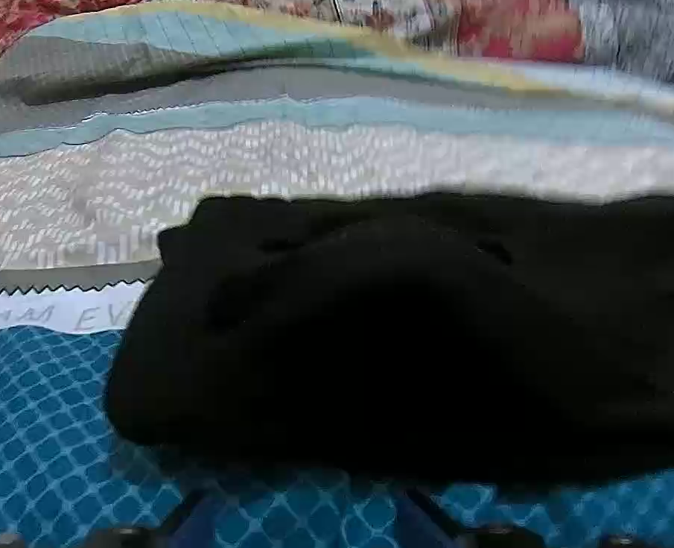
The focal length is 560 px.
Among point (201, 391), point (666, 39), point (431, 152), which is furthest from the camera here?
point (666, 39)

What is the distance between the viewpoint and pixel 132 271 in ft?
1.071

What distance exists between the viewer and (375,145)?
0.550m

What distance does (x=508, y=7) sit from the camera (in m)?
0.770

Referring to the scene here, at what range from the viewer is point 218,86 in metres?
0.689

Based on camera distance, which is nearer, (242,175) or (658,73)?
(242,175)

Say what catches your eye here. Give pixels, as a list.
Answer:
- black pants (485, 338)
- bed (16, 427)

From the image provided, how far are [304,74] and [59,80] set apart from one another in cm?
33.5

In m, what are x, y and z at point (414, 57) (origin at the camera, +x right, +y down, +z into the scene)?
(0.111, -0.312, 0.748)

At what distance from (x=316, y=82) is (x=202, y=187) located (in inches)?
12.59

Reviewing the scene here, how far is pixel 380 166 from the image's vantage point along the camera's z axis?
50.3cm

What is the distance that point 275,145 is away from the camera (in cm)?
53.0

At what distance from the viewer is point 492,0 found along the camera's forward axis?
76.3cm

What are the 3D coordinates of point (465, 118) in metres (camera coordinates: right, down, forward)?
(0.154, -0.190, 0.642)

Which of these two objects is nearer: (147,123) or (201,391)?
(201,391)

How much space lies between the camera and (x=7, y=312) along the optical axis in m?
0.300

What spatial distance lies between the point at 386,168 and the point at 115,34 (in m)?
0.491

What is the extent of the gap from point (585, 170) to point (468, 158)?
0.130 meters
